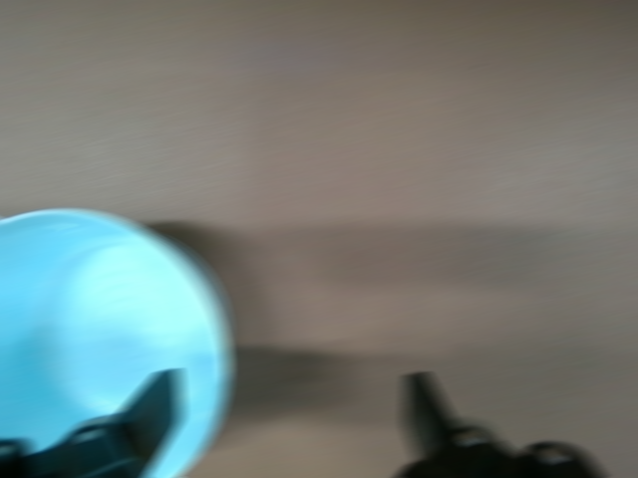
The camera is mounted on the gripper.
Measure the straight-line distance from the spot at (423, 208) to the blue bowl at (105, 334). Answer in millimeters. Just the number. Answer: 165
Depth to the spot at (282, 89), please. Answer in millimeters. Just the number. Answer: 180
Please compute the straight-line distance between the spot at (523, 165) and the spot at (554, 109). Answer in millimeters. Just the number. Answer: 30
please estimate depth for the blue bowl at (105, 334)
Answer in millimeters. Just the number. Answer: 184
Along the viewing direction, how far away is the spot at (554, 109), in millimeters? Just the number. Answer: 182
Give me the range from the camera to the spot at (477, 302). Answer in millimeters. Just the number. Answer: 190
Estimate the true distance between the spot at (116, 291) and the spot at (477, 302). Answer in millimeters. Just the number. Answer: 174
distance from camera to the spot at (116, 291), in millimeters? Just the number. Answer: 181
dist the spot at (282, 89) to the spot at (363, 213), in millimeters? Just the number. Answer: 70
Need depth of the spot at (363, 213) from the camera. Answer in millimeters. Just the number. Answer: 186
